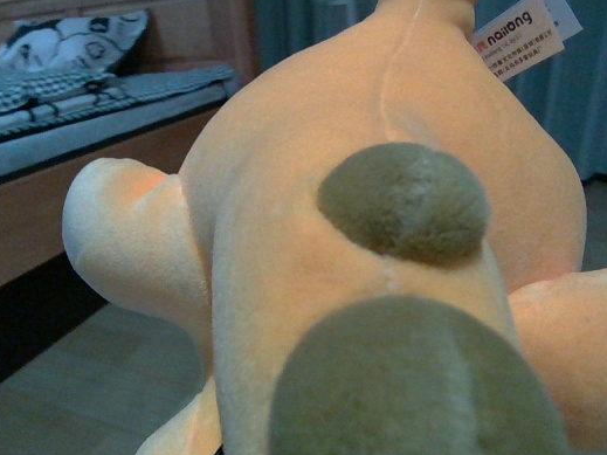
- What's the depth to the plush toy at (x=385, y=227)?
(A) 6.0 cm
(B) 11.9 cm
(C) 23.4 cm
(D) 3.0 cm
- (A)
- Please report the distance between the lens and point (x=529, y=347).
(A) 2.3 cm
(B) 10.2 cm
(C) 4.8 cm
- (B)
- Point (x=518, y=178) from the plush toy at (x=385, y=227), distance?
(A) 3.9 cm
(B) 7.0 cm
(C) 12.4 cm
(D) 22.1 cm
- (B)
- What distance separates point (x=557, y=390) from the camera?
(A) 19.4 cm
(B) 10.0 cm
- (B)
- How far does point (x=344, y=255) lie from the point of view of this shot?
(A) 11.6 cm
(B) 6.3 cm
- (B)
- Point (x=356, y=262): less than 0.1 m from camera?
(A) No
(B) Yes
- (B)
